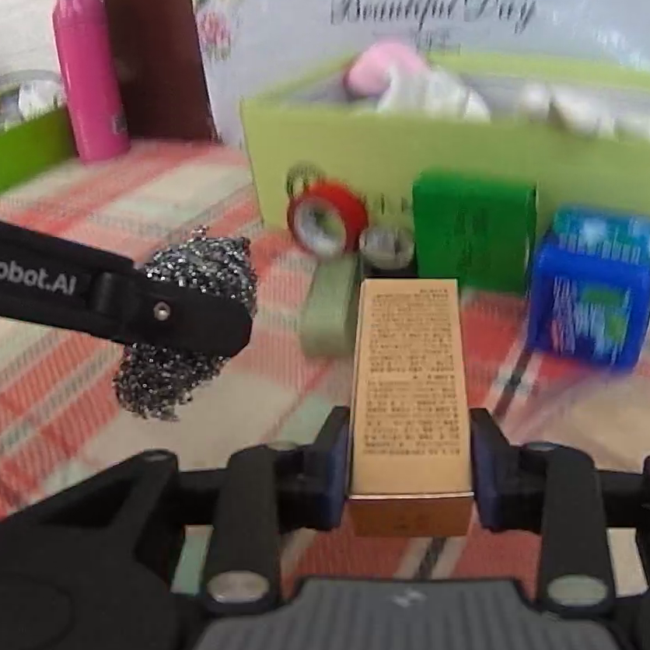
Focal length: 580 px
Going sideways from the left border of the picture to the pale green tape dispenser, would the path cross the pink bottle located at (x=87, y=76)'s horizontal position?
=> yes
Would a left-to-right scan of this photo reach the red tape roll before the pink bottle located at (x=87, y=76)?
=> no
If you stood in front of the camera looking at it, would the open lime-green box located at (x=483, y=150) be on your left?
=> yes
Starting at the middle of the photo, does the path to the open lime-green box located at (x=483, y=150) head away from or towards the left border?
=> away from
